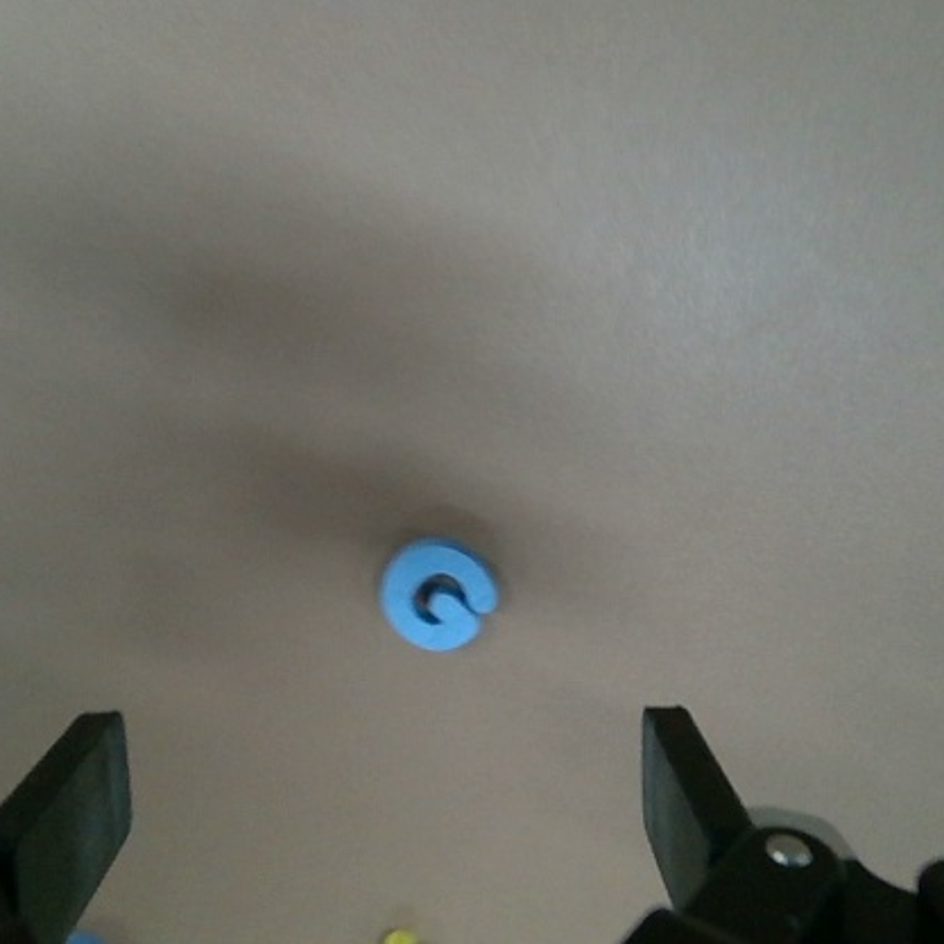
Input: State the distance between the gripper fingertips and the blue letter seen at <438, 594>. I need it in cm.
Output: 9.3
